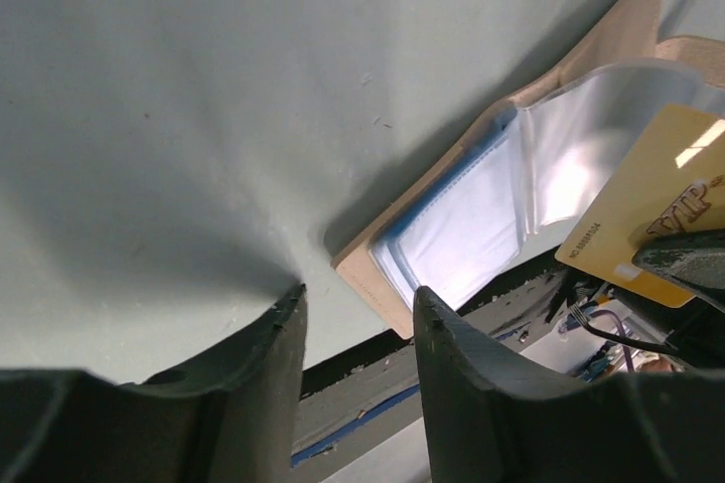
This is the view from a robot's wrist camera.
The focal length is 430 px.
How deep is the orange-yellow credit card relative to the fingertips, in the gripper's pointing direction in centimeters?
2.3cm

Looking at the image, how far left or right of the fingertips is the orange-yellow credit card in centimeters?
right: 11.0cm

